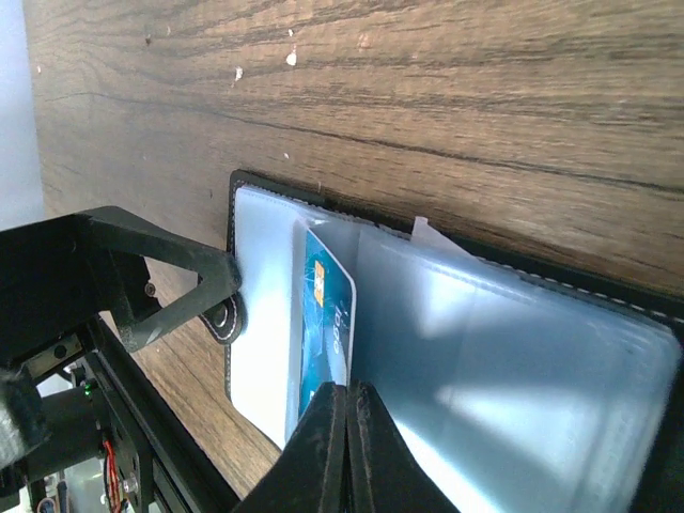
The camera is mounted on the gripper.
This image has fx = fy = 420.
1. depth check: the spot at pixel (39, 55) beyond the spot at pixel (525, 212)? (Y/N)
Y
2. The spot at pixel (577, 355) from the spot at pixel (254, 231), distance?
11 cm or so.
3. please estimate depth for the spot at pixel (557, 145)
8 cm, roughly.
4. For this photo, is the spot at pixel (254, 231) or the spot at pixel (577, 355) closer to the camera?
It's the spot at pixel (577, 355).
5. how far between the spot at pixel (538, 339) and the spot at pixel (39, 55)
Looks like 52 cm.
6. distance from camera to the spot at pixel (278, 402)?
It's roughly 15 cm from the lens.
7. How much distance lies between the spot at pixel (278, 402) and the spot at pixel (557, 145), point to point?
Close to 12 cm.
